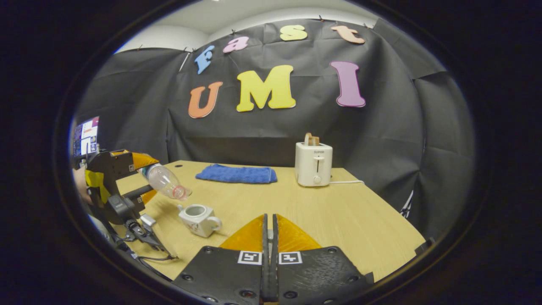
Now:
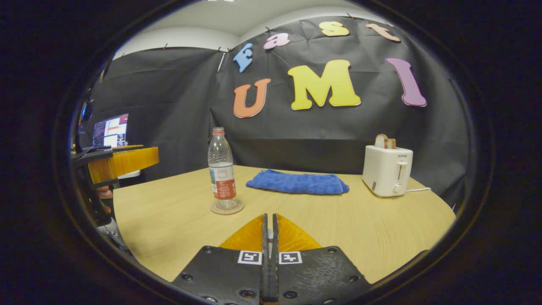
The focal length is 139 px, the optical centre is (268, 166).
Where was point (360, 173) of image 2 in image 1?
[293, 166]
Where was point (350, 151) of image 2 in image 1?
[285, 147]
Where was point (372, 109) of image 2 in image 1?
[306, 110]
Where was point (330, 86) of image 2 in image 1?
[271, 90]
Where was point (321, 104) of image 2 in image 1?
[261, 106]
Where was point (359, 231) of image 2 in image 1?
[270, 210]
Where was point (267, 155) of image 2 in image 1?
[215, 151]
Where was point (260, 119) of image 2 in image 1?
[210, 119]
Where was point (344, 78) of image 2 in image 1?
[285, 83]
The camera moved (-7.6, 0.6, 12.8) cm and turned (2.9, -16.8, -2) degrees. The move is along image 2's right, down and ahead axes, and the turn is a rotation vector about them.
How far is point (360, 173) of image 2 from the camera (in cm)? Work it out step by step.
Match in image 1: (293, 166)
Lens distortion: too large to triangulate
Depth by eye ≈ 57.2 cm
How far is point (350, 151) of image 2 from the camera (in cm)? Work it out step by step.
Match in image 1: (285, 147)
Lens distortion: too large to triangulate
Depth by eye ≈ 57.9 cm
